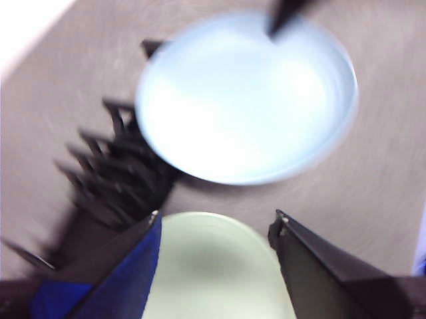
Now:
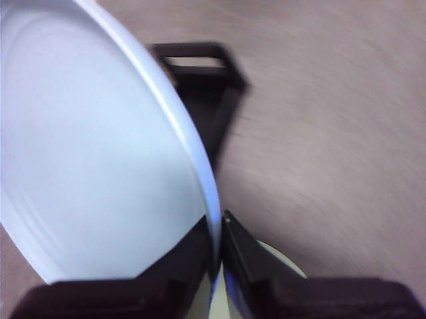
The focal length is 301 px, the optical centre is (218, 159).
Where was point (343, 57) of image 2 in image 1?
hidden
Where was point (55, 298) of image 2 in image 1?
on the gripper
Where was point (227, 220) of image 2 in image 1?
on the gripper
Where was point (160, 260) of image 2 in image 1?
on the gripper
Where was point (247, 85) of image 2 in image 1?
hidden
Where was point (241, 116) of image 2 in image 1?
hidden
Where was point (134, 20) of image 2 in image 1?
[113, 24]
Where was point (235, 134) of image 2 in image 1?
hidden
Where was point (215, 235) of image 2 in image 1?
on the gripper
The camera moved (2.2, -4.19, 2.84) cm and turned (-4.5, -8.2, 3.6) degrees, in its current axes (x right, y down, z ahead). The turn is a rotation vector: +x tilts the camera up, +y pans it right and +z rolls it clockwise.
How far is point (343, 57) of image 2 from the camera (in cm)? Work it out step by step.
Match in image 1: hidden, so can't triangulate
Depth ≈ 34.6 cm
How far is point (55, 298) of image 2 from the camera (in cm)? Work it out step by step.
Match in image 1: it moves with the camera, so can't triangulate
Depth ≈ 5.4 cm
